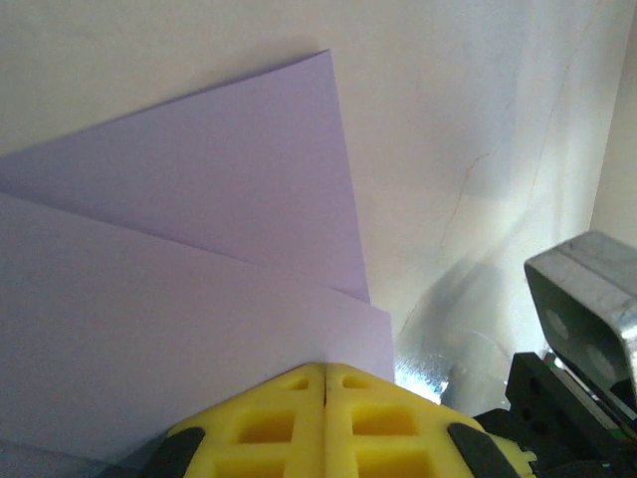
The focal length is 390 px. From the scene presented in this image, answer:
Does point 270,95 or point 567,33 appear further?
point 567,33

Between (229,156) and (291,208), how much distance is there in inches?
0.70

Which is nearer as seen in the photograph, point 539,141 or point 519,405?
point 519,405

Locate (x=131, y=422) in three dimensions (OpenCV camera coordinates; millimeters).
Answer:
(-29, 29, 61)

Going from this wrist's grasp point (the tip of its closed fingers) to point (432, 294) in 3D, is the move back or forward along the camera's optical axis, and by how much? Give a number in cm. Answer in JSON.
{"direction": "forward", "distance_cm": 4.9}

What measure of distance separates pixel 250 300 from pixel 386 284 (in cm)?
5.1

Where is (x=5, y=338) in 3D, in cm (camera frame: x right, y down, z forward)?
(-3.7, 1.2, 4.6)

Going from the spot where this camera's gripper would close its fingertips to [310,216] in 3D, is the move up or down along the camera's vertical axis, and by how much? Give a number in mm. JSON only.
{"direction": "up", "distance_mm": 39}

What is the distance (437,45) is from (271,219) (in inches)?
2.87

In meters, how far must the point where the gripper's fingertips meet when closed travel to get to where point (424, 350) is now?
0.067

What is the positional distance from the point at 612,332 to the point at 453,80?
81 mm

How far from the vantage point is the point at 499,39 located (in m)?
0.140

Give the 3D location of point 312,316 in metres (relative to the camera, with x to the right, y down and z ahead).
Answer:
(-0.002, 0.018, 0.090)

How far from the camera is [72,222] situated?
0.049m

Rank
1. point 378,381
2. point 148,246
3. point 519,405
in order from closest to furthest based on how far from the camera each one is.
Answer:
point 148,246 → point 378,381 → point 519,405

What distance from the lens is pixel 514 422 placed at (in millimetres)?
140

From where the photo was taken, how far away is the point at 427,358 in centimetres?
15.2

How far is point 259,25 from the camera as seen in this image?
0.207 ft

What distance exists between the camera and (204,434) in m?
0.063

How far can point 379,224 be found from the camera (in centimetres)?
10.4

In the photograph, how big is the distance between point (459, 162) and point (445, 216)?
0.064 ft

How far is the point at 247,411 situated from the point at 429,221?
84 millimetres

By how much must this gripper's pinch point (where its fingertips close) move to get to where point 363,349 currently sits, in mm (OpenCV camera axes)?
(11, -3, 18)

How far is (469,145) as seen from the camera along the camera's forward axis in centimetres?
14.0

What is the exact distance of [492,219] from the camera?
0.585 ft

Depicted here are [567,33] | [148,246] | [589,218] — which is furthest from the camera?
[589,218]

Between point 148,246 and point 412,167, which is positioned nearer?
point 148,246
